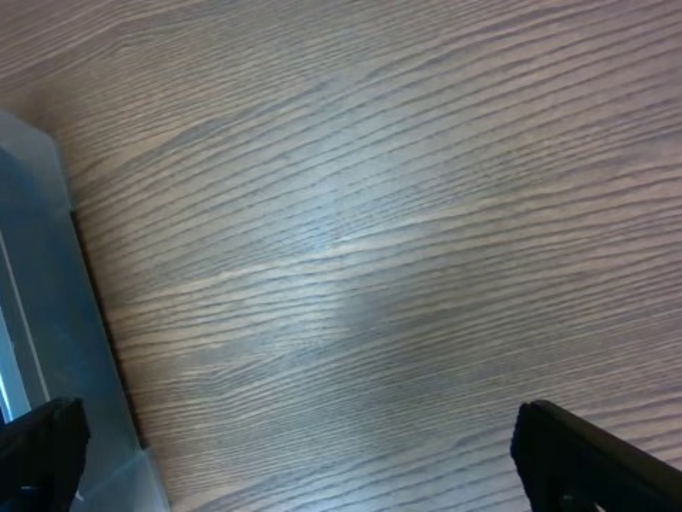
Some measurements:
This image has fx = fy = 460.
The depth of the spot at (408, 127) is 35 cm.
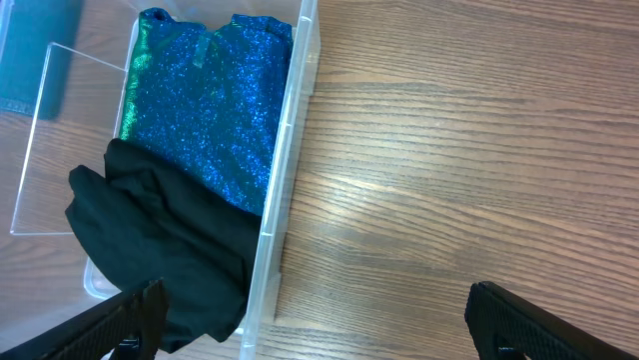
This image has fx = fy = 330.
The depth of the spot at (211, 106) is 34 cm.
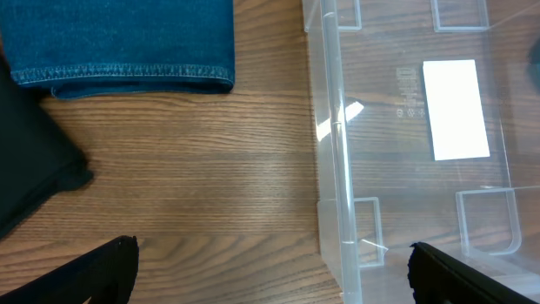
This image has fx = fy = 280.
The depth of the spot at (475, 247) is 33 cm.
